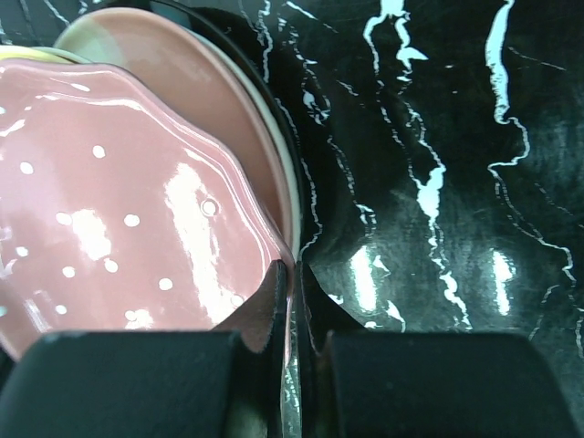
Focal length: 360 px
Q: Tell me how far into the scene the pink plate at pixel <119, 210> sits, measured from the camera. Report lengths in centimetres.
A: 17.2
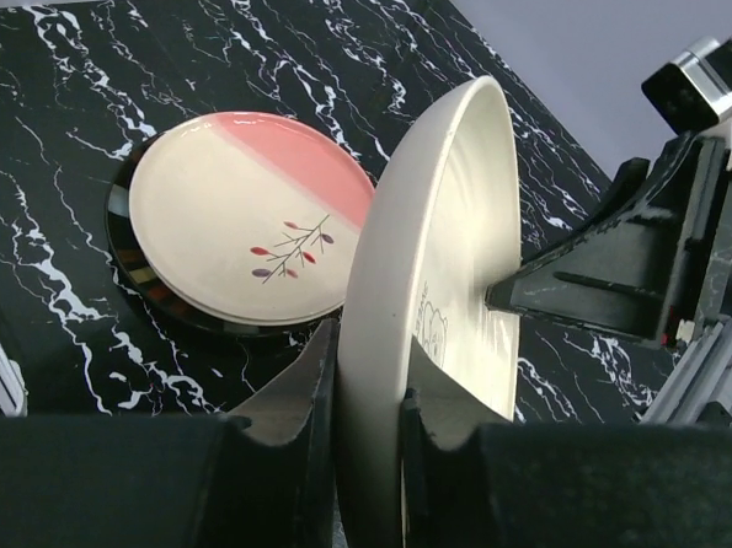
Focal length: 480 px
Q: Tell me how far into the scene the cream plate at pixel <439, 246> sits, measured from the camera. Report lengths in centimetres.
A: 19.9
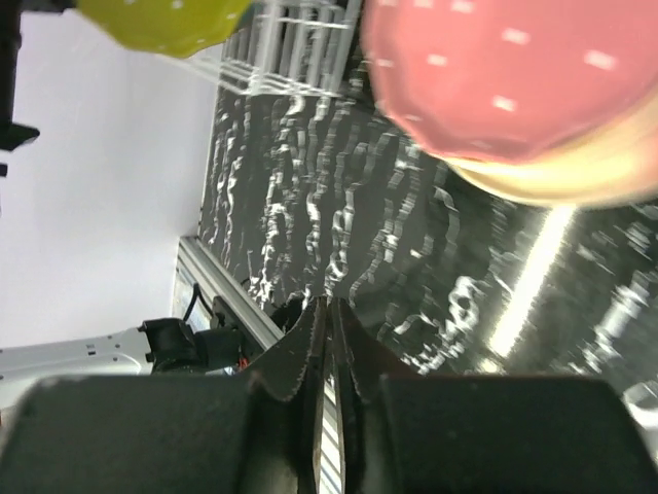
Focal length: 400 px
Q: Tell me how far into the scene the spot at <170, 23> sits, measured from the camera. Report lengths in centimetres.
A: 38.2
